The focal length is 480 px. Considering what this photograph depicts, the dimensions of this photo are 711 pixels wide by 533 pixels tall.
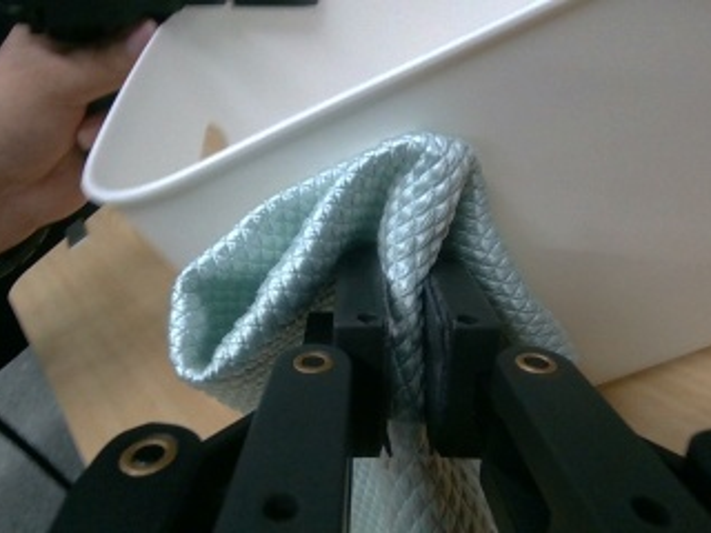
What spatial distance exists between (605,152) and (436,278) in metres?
0.06

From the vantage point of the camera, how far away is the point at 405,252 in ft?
0.29

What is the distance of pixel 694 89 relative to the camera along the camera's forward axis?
108 mm

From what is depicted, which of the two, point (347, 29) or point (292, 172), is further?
point (347, 29)

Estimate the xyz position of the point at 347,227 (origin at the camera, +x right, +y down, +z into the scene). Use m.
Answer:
(-0.002, -0.007, 0.093)

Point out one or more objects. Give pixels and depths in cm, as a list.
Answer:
- cloth (401, 234): 9.0 cm
- bin (656, 167): 12.0 cm

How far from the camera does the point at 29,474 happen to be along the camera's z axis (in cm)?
118.4

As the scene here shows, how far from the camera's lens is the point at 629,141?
0.12 meters

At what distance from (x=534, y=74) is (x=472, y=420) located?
0.07m

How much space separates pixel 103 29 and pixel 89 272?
0.26m

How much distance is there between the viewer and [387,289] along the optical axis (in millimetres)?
90

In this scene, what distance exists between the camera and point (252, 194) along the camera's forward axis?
9.4 centimetres

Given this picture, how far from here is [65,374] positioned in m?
0.32

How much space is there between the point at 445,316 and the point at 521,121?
0.06 metres

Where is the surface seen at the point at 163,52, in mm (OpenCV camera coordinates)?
(-75, -84, 187)

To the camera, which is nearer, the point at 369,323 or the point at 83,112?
the point at 369,323

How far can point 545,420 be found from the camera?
0.190 ft

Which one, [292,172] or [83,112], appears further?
[83,112]
